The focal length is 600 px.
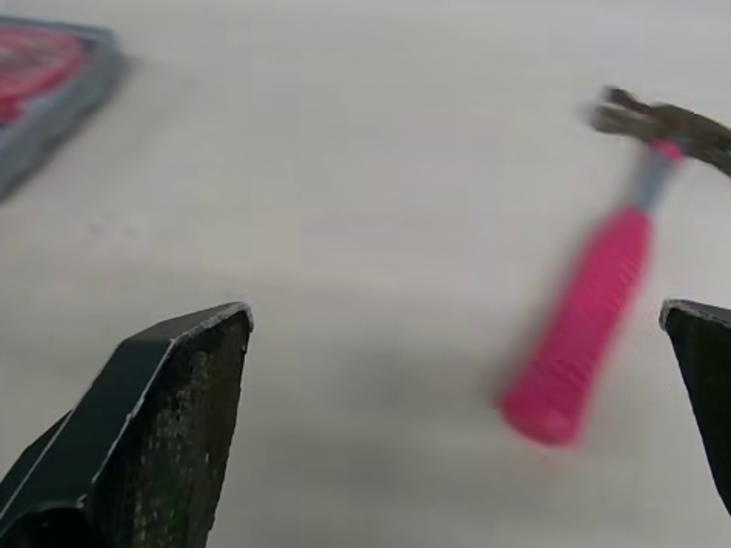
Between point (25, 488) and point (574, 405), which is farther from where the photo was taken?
point (574, 405)

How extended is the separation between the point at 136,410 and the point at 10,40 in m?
0.291

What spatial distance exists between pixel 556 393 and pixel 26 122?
0.226 metres

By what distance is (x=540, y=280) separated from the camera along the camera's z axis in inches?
7.97

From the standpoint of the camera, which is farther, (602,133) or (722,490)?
(602,133)

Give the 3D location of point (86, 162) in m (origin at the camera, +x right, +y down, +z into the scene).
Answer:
(-0.113, -0.045, 0.251)

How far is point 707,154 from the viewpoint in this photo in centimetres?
25.0

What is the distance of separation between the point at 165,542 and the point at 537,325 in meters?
0.145

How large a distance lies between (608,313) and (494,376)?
0.044 meters

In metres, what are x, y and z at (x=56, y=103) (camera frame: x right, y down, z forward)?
(-0.129, -0.071, 0.257)

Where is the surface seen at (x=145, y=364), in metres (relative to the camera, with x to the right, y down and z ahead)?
(-0.025, 0.010, 0.070)

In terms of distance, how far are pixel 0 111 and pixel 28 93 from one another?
1.4 centimetres

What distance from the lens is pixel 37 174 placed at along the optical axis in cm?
24.5

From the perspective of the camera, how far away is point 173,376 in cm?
7.1

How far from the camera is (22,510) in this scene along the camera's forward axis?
5.5 cm

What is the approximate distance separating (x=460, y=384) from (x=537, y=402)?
2.3cm

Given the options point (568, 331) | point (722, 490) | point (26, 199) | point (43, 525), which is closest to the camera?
point (43, 525)

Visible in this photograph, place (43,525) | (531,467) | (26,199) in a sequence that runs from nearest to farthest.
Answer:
(43,525)
(531,467)
(26,199)

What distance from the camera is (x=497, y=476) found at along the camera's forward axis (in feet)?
0.495

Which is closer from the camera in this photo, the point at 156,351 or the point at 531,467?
the point at 156,351

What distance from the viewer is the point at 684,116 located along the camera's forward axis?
26.7 cm

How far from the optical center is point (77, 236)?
222mm

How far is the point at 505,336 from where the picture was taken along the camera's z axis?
0.187 metres
